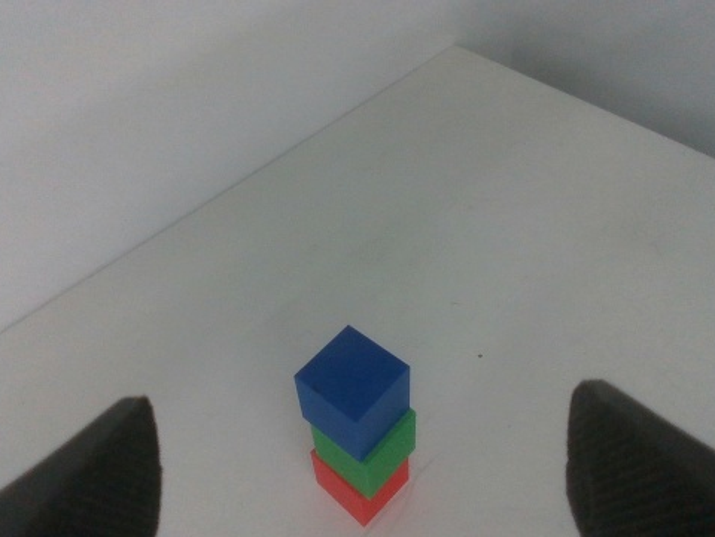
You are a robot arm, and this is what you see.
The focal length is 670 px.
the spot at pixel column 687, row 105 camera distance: 34.5 inches
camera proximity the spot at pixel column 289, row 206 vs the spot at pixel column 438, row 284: The spot at pixel column 438, row 284
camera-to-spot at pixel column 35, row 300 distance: 25.1 inches
